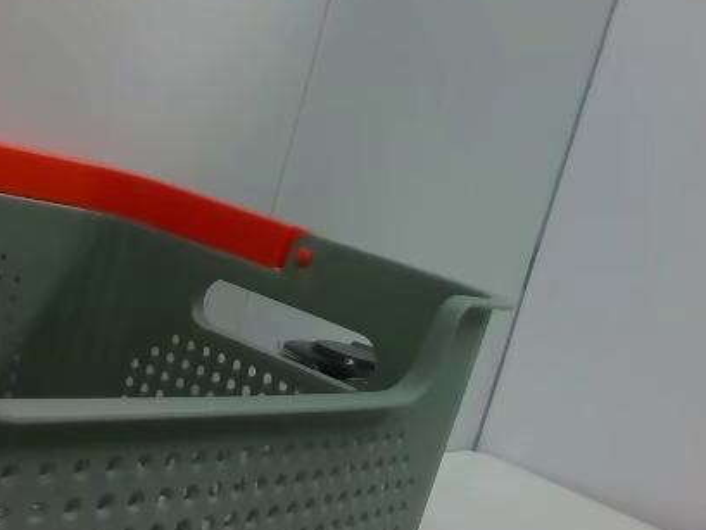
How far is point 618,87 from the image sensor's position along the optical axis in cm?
95.0

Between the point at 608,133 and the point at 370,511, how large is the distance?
65.2 centimetres

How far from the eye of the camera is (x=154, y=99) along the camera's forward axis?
1.913 feet

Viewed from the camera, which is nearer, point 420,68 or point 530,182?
point 420,68

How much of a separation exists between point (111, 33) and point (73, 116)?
48 mm

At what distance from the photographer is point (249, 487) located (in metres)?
0.31

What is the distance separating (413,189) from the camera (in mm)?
800

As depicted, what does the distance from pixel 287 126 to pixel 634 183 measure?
1.290ft

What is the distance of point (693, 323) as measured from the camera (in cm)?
91.4

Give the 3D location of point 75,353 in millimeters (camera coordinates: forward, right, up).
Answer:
(550, -147, -47)

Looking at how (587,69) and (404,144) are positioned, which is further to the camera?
(587,69)

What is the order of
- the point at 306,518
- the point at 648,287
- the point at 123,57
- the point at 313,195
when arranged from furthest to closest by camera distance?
1. the point at 648,287
2. the point at 313,195
3. the point at 123,57
4. the point at 306,518

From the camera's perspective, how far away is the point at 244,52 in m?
0.63

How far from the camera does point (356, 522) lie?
367 mm

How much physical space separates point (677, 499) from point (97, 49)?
2.080 feet

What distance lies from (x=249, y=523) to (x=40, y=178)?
0.28 metres

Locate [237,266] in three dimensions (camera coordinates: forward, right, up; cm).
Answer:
(52.5, -5.8, -0.1)

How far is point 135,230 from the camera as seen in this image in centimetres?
55.2

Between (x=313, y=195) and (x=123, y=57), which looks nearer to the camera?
(x=123, y=57)

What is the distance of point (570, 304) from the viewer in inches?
38.01

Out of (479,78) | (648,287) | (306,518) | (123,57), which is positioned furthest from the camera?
(648,287)

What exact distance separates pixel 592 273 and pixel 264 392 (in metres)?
0.52

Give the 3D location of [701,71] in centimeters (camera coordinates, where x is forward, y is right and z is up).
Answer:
(91.6, 29.2, 16.3)
